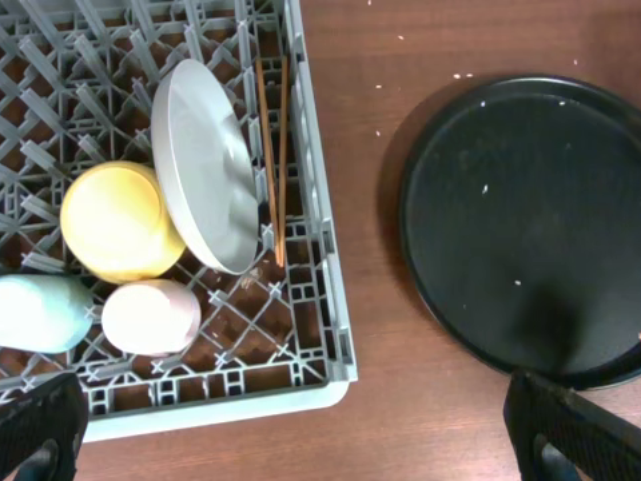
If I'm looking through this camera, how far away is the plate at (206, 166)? About 15.4 inches.
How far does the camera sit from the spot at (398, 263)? Around 19.4 inches.
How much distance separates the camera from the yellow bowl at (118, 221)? About 14.6 inches from the camera.
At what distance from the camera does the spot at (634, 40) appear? I'd estimate 23.1 inches.
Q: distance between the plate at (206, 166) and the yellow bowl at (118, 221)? It comes to 3.6 inches.
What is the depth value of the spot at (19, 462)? I'd say 2.8 inches.
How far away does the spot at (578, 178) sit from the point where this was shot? 20.9 inches or so.
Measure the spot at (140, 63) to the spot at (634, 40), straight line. Around 24.9 inches.
